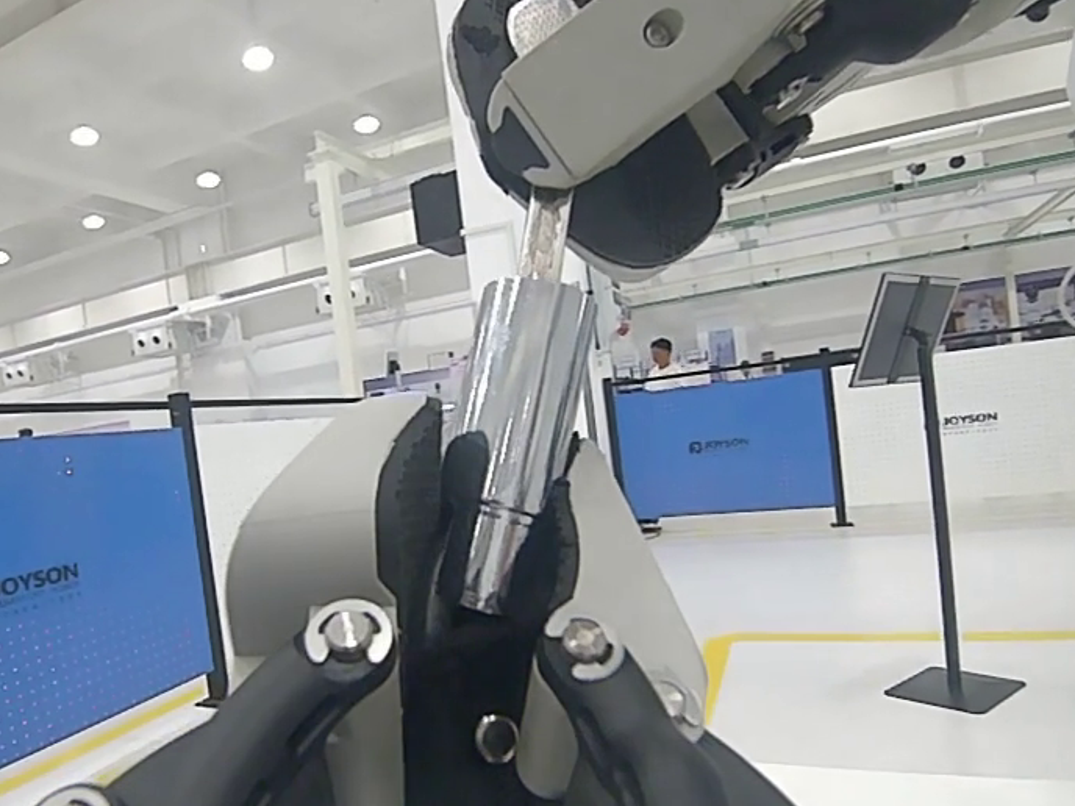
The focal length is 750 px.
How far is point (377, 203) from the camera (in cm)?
608.0
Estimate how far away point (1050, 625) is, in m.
2.56
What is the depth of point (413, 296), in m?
5.92
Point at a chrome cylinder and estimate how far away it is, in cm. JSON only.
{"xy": [527, 361], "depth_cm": 11.4}
